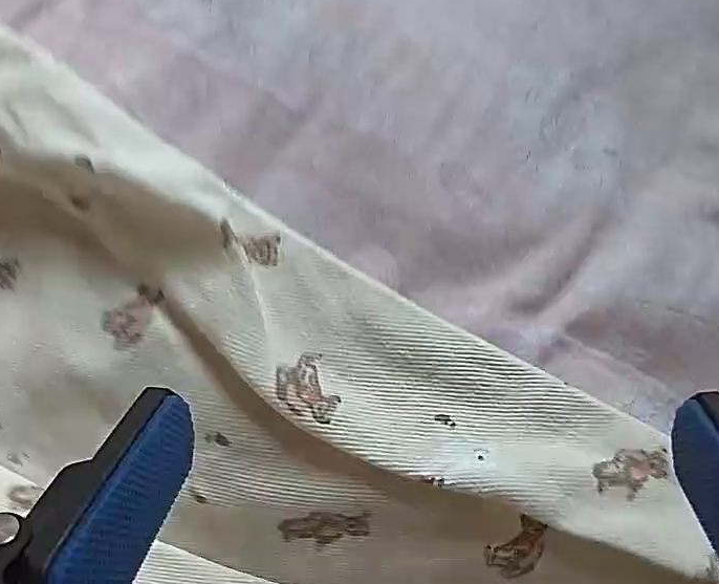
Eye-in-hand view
[INFO] 3D distance between point (709,415) and point (129,166) (m): 0.147
[INFO] Euclidean point (539,215)–point (681,117) (m): 0.113
[INFO] point (333,190) distance from point (611,333) (m): 0.118
[INFO] foreground pick, point (50,148) vs point (539,215): point (50,148)
[INFO] farther item, point (681,117) vs point (709,415): point (681,117)
